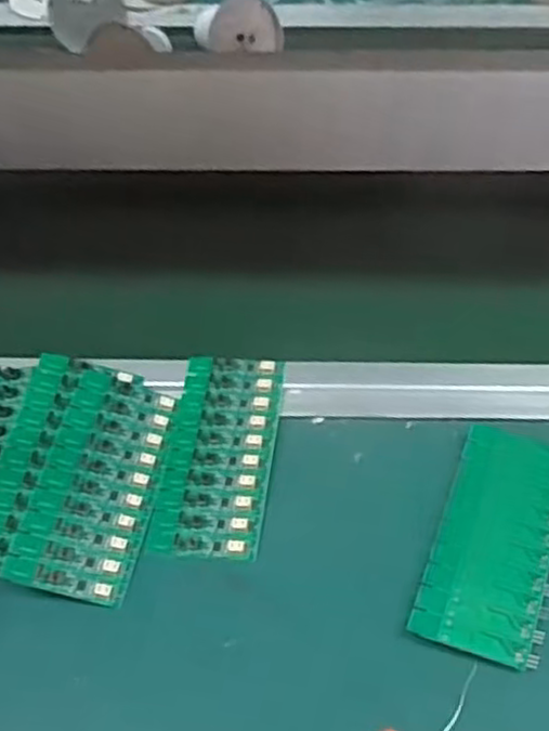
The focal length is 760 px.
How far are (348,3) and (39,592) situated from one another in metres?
0.66

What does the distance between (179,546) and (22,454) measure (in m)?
0.11

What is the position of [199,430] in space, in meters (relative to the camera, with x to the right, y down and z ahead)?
(-0.043, 0.043, 0.469)

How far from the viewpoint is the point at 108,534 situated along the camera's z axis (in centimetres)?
42.9

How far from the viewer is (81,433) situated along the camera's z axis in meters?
0.46

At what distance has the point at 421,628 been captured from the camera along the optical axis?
36.8 cm

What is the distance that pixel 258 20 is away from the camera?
0.72m

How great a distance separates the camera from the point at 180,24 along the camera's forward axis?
77.4cm

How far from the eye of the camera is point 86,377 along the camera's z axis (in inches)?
19.31

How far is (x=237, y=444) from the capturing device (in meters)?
0.47

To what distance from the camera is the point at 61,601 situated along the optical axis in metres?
0.41

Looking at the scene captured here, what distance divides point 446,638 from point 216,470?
0.553ft

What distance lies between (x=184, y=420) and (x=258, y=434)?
49 mm

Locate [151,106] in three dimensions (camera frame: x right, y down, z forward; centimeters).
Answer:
(-8.7, -18.3, 62.7)

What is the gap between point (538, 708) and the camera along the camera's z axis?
0.35 meters

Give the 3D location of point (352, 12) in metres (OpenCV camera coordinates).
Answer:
(0.082, -0.331, 0.810)
